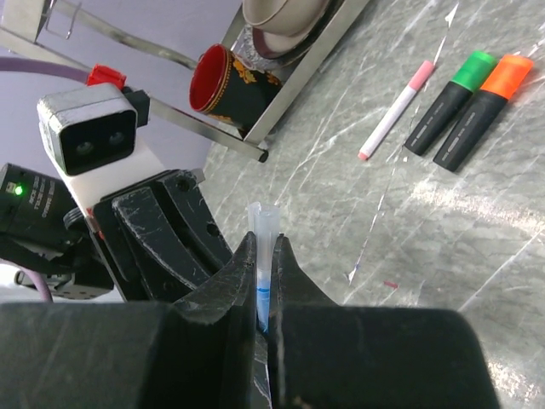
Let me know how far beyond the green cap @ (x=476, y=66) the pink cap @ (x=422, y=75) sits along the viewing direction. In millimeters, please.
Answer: 52 millimeters
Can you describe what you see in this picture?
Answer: Black gripper fingers hold a slim white and blue object above a grey marbled surface with a pink and white pen, two black markers with green and orange caps, and a rack of cups nearby, while another robotic device with a camera is visible on the left.
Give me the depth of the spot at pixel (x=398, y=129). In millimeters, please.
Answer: 369 millimeters
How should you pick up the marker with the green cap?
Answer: Grip it across its black barrel
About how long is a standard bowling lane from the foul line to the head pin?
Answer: It is about 18.3 metres, or 60 feet, long.
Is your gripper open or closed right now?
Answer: Closed on a slim object
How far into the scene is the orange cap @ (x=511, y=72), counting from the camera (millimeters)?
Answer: 275 millimeters
